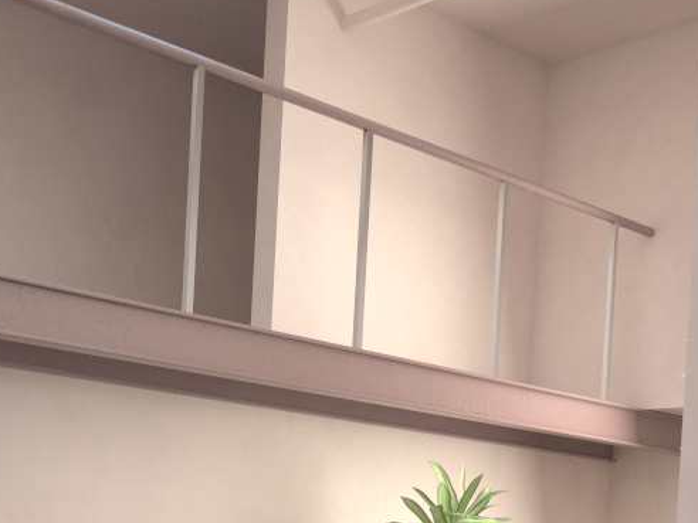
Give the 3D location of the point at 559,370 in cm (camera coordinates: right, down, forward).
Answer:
(120, 61, 739)

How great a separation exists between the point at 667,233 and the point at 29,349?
11.4 ft

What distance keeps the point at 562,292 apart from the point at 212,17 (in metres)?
2.44

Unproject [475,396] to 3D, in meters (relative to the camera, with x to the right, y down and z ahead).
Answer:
(0.59, 0.61, 6.03)

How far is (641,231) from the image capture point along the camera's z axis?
7.04m

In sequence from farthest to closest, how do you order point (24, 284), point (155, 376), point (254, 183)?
point (254, 183) → point (155, 376) → point (24, 284)

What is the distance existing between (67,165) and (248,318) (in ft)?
4.80

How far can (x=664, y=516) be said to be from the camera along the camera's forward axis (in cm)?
742

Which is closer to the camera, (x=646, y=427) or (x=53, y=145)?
(x=646, y=427)

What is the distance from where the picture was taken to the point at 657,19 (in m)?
7.21

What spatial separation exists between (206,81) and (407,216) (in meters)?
2.03

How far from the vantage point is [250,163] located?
8.58 m

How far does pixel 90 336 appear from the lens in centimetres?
471

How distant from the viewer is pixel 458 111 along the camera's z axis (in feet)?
24.2

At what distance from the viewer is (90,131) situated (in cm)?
783

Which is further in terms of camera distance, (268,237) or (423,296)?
(423,296)

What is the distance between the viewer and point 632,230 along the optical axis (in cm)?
700

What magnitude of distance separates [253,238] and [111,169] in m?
1.05

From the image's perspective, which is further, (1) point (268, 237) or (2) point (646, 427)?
(2) point (646, 427)

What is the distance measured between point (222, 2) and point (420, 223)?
1.58 meters

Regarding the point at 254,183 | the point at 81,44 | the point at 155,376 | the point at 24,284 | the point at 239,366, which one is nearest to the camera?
the point at 24,284

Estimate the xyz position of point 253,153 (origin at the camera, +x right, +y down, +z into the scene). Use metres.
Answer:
(-0.60, -0.65, 8.61)

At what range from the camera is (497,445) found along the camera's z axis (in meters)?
7.13
